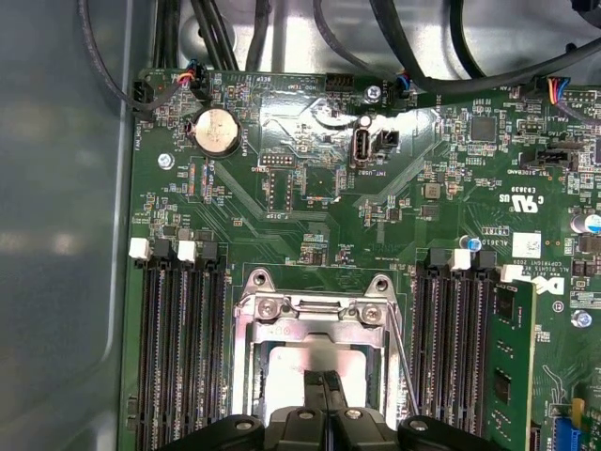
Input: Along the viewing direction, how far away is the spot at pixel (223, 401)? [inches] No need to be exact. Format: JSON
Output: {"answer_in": 7}
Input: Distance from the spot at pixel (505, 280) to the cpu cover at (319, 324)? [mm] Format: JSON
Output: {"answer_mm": 80}
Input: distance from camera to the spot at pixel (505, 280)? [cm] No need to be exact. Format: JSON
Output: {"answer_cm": 15}
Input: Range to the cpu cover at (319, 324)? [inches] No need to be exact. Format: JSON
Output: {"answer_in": 6}
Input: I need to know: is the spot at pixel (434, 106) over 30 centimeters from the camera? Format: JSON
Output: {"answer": false}
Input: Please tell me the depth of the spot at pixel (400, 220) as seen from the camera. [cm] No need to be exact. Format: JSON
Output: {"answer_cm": 17}
